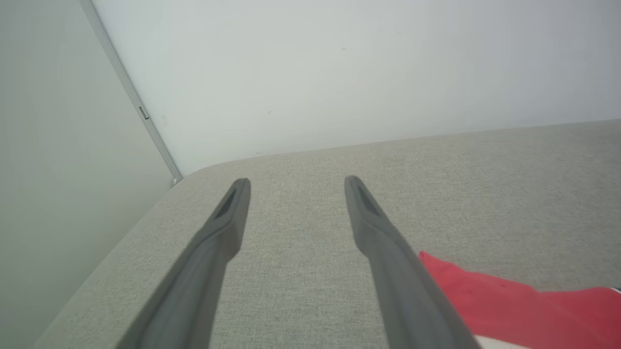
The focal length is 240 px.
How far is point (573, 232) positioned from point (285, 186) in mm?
328

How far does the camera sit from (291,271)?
9.28 inches

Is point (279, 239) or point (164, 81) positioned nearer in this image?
point (279, 239)

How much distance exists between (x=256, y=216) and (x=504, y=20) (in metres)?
0.614

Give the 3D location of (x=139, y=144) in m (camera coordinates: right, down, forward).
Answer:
(-0.466, -0.063, 0.639)

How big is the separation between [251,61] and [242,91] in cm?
8.1

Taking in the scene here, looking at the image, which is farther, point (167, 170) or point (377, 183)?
point (167, 170)

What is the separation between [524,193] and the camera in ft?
0.859

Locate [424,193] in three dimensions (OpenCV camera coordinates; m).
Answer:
(0.142, 0.032, 0.294)

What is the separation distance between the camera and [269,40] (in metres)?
0.542

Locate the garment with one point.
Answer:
(510, 305)

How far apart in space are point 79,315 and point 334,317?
284mm

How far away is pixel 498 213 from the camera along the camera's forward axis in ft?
0.810

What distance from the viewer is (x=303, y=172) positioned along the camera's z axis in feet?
1.308

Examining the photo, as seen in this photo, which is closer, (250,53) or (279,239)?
(279,239)

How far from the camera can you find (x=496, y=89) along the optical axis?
0.534m

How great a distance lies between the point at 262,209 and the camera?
32.9 cm

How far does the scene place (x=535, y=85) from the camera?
51.7 centimetres
